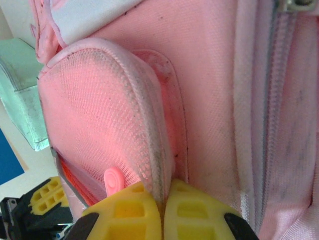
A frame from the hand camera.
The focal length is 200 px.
Q1. the depth at the point at (270, 8)?
A1. About 0.061m

Q2. the depth at the point at (244, 31)?
A2. About 0.062m

Q3. the depth at the point at (153, 83)?
A3. About 0.085m

Q4. the depth at the point at (227, 109)?
A4. About 0.074m

Q5. the depth at the point at (316, 72)?
A5. About 0.071m

Q6. the depth at the point at (129, 69)?
A6. About 0.081m

Q7. What is the direct line distance between the point at (144, 96) and the point at (153, 83)?
A7. About 0.009m

Q8. what is distance of the point at (144, 96) to the camera
A8. About 0.079m

